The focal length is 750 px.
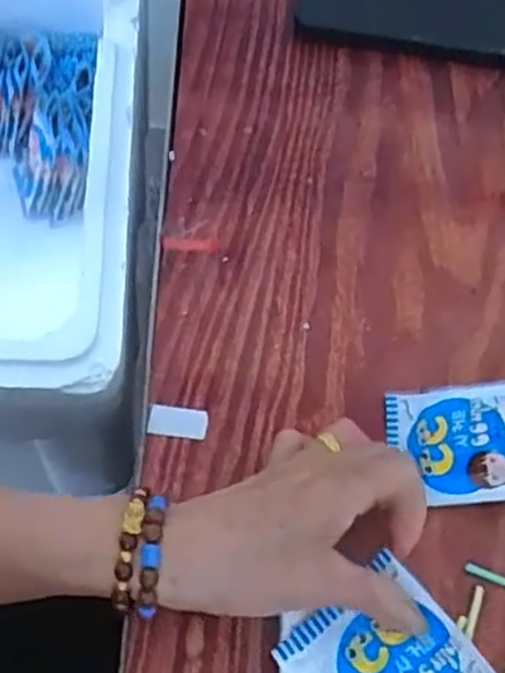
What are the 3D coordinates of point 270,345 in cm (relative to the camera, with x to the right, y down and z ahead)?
(1.1, 0.6, 45.2)

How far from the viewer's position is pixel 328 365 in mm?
449

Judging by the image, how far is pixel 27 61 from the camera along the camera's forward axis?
65.8 centimetres

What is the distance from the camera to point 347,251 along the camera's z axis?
492 millimetres

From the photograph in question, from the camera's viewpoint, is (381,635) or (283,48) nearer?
(381,635)

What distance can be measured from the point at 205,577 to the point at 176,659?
88mm

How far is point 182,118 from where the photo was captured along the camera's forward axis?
1.740ft

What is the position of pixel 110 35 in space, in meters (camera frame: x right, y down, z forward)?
(-0.098, -0.207, 0.528)

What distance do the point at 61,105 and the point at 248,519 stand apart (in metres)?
0.466

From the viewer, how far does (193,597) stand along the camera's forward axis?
0.312 m

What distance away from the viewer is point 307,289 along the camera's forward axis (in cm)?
47.4

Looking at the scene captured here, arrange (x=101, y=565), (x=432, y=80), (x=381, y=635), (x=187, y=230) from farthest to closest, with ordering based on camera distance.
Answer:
(x=432, y=80)
(x=187, y=230)
(x=381, y=635)
(x=101, y=565)

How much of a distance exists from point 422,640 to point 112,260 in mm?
271

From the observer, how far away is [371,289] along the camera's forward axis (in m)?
0.478

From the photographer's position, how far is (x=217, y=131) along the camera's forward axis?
0.525 m

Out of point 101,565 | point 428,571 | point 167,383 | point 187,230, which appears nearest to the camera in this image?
point 101,565

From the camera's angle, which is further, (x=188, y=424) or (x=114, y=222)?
(x=114, y=222)

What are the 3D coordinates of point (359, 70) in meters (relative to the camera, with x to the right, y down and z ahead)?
(0.078, -0.194, 0.563)

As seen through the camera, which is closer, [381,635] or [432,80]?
[381,635]

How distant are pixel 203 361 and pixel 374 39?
0.957 ft

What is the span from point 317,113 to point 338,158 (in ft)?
0.136

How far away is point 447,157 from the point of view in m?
0.535

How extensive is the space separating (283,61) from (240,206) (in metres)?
0.133
